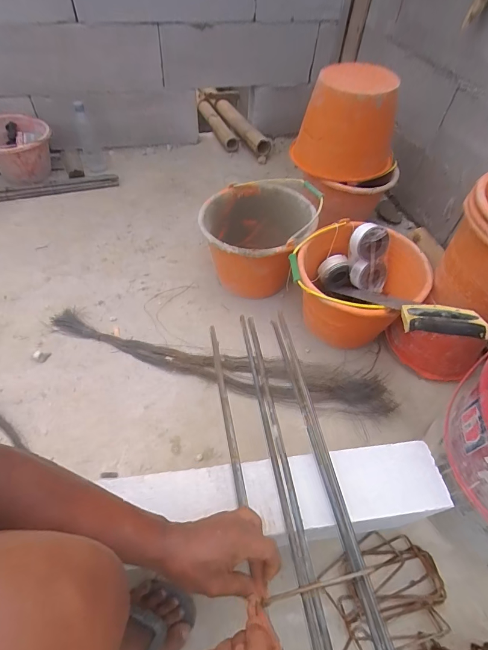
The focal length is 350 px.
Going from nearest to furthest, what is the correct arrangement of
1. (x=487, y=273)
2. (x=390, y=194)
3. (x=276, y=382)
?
(x=487, y=273), (x=276, y=382), (x=390, y=194)

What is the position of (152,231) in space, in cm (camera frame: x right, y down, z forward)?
(-35.5, -36.2, 135.1)

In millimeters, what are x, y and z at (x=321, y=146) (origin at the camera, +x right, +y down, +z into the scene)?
(238, -549, 1077)

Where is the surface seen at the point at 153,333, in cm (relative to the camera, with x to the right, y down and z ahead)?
(-25.1, 2.3, 97.7)

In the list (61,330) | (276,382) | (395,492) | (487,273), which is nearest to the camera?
(395,492)

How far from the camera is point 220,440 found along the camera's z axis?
783mm

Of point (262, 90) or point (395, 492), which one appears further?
point (262, 90)

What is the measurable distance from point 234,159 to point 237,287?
89.4 centimetres

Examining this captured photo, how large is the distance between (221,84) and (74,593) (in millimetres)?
1869

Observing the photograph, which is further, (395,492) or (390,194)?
(390,194)

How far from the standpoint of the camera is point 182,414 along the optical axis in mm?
804

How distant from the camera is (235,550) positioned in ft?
1.219

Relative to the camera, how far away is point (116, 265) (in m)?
1.155

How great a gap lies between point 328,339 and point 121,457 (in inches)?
22.62

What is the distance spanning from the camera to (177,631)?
0.558 m

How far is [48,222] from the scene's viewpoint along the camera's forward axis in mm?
1344

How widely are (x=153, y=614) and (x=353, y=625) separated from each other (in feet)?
1.112

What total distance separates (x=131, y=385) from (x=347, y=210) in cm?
83.0

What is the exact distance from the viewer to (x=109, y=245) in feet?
4.012

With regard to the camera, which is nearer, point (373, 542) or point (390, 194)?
point (373, 542)

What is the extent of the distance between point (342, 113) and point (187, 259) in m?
0.614

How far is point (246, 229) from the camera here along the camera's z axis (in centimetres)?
114.5

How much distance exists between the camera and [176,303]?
103.7 centimetres
